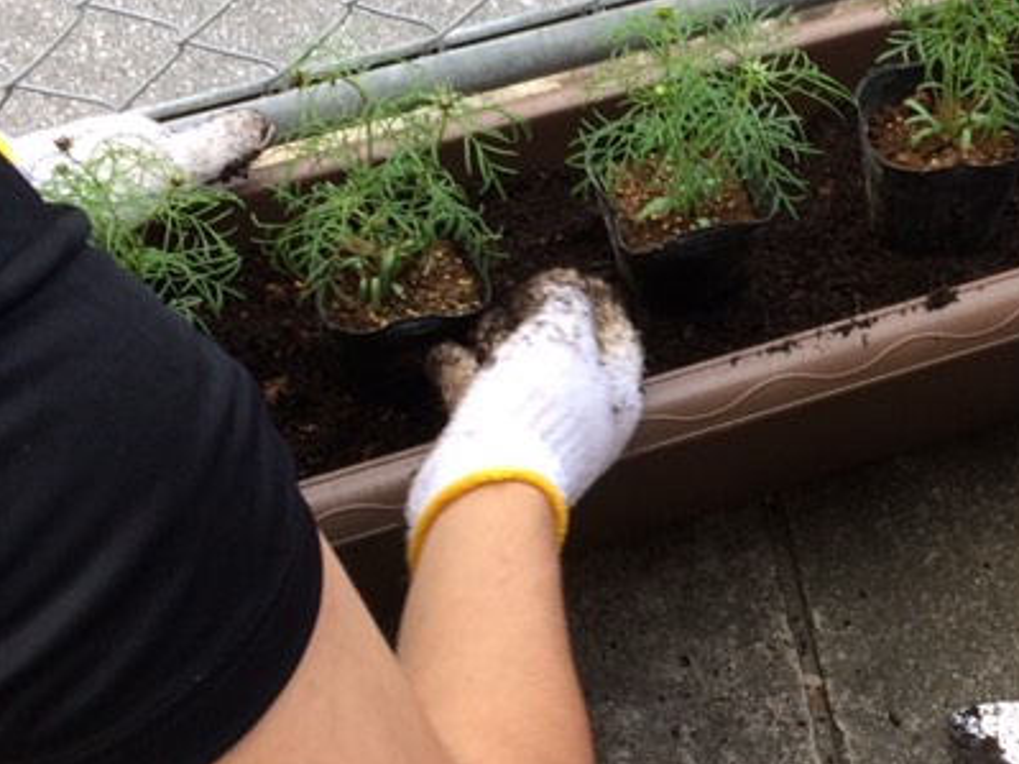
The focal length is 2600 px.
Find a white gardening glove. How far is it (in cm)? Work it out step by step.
Location: (535, 399)
Edges: (412, 555), (616, 297)
Apparent size = sqrt((616 - 412)^2 + (555 - 297)^2) = 329 px
Physical size ≈ 14.0 cm
Depth = focal length * physical size / apparent size = 2600 * 14.0 / 329 = 110.6 cm
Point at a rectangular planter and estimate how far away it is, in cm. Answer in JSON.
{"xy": [879, 346], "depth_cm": 117.5}
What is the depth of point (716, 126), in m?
1.213
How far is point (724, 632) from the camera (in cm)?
127.8
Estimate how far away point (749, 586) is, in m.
1.296
